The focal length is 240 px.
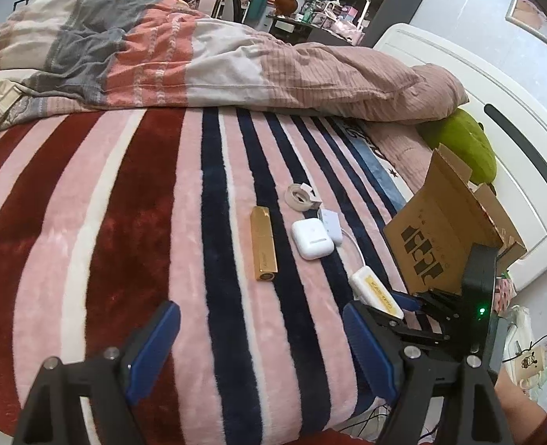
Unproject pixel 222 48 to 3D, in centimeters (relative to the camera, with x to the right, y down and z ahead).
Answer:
(-9.7, -35.7, 38.9)

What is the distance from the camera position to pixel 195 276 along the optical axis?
0.668 ft

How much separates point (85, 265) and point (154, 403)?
0.427 ft

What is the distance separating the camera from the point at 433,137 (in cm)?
65.4

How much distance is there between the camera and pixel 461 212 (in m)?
0.216

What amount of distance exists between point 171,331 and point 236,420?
0.111 m

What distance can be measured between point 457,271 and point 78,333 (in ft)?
1.295

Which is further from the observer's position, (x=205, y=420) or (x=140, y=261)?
(x=140, y=261)

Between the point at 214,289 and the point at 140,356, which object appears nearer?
the point at 140,356

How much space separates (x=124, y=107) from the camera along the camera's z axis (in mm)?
338

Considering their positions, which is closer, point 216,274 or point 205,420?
point 205,420

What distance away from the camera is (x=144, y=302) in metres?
0.168

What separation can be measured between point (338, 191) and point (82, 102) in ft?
1.597

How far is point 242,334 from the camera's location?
0.613 ft

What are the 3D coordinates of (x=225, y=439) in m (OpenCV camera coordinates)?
(-0.035, 0.168, 0.127)

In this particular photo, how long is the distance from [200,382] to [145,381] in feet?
0.342

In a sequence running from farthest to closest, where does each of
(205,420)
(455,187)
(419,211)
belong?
(419,211) → (455,187) → (205,420)

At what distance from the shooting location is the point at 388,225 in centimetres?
36.3

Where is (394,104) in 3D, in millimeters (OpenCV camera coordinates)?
(343, -335, 558)

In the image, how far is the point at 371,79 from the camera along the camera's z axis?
495 mm

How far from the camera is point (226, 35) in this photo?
0.398 meters

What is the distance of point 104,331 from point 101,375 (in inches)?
4.75

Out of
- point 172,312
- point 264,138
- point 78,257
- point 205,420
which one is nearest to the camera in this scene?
point 172,312
